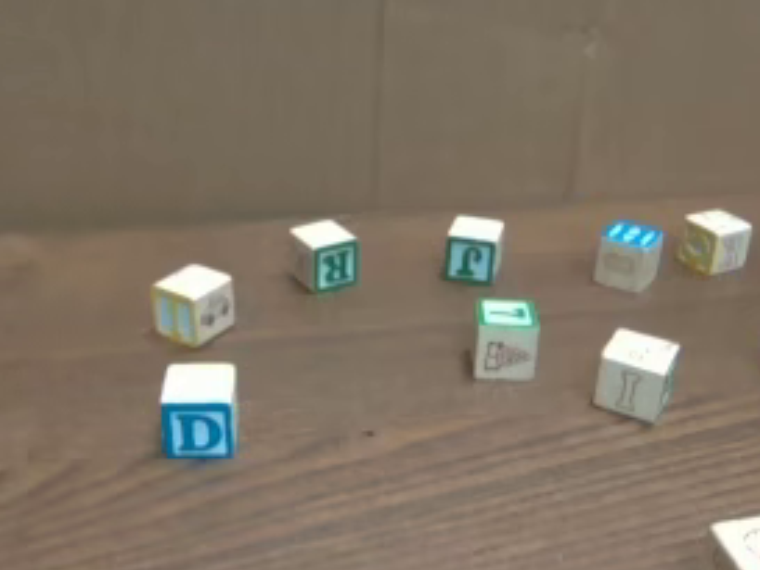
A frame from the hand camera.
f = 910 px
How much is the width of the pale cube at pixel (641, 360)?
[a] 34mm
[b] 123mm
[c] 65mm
[a] 34mm
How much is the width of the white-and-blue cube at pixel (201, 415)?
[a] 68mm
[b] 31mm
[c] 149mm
[b] 31mm
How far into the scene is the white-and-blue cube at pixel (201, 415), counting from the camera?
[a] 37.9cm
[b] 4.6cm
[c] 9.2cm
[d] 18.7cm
[a] 37.9cm
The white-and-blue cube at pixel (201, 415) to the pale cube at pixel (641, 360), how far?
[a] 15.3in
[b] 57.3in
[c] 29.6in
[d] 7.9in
[d] 7.9in
